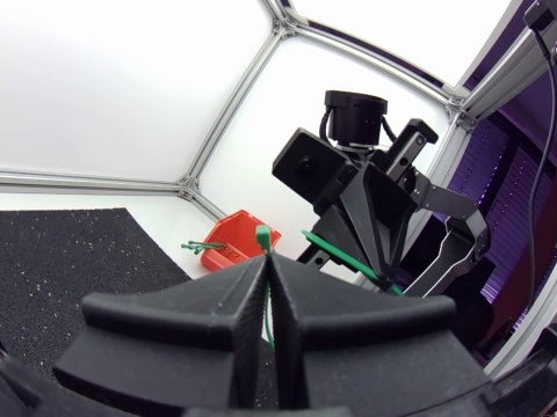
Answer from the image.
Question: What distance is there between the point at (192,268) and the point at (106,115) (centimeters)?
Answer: roughly 44.0 cm

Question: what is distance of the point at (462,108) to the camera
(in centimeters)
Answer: roughly 60.9 cm

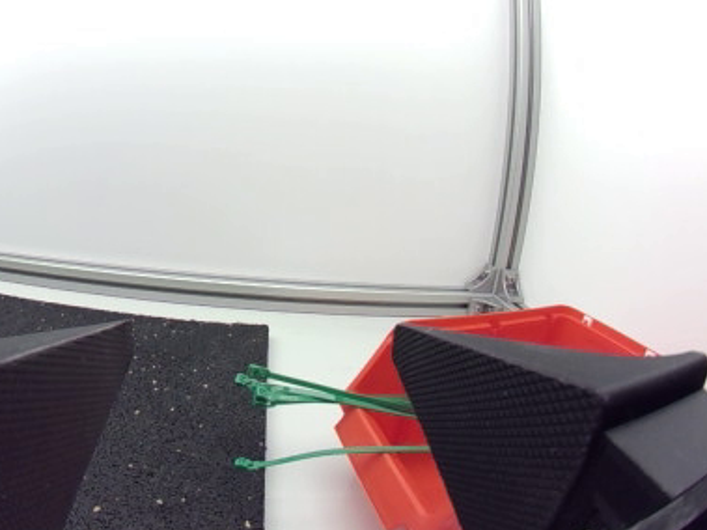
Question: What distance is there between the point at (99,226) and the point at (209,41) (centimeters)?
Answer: roughly 33.2 cm

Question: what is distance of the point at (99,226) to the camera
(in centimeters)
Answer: roughly 57.1 cm

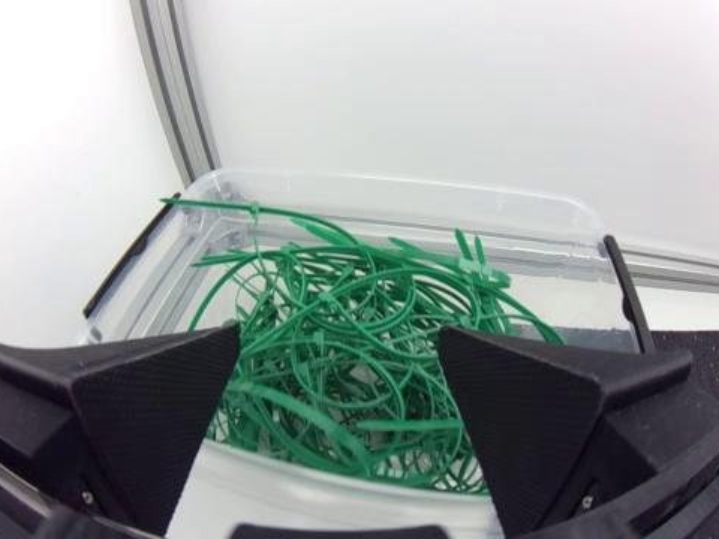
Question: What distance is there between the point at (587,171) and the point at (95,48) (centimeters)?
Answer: roughly 53.6 cm

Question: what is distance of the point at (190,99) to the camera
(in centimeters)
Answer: roughly 30.8 cm

